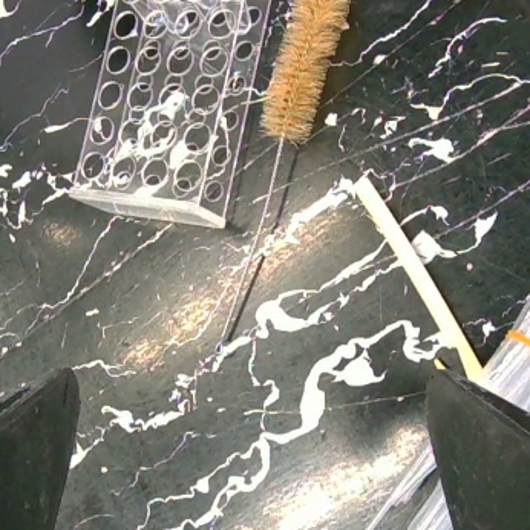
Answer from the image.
The horizontal direction the rack located at x=167, y=83 must move in the image to reach the wooden stick located at x=420, y=276 is right.
The rack located at x=167, y=83 lies, in relation to the bristle brush located at x=305, y=46, on the left side of it in the image.
Vertical direction in the photo, the wooden stick located at x=420, y=276 to the rack located at x=167, y=83: up.
Vertical direction in the photo, the bristle brush located at x=305, y=46 to the wooden stick located at x=420, y=276: down.
